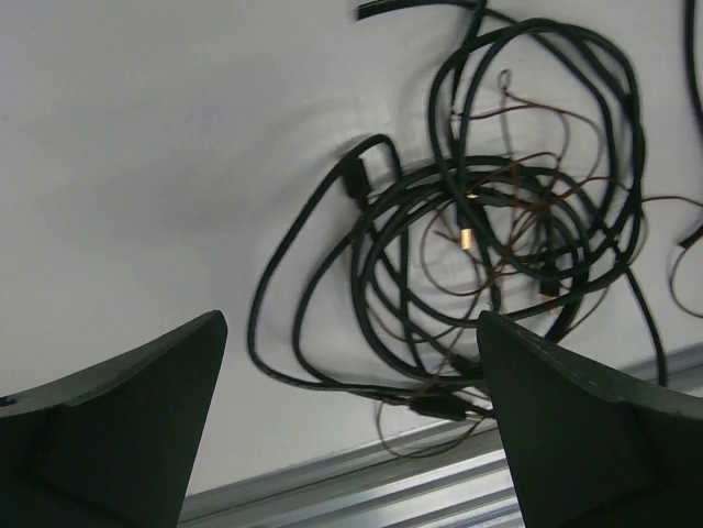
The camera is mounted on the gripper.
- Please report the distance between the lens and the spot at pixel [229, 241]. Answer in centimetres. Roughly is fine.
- About 26 centimetres
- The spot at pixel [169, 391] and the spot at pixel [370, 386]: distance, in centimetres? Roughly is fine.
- About 20 centimetres
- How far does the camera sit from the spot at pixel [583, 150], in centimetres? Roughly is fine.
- About 25 centimetres
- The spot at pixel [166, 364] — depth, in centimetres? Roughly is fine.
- About 11 centimetres
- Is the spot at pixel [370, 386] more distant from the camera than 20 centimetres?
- Yes
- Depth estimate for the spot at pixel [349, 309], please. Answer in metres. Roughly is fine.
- About 0.28 metres
